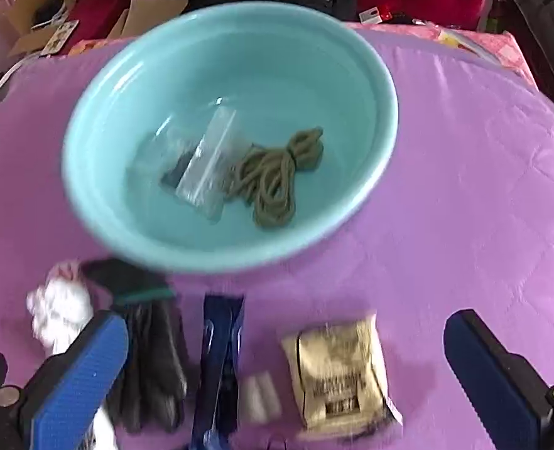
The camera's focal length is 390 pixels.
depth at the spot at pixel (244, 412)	261 millimeters
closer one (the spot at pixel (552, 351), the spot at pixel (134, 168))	the spot at pixel (552, 351)
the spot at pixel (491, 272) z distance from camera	289 millimeters
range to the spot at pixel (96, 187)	285 millimeters
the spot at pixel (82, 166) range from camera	283 millimeters
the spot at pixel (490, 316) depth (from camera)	273 millimeters
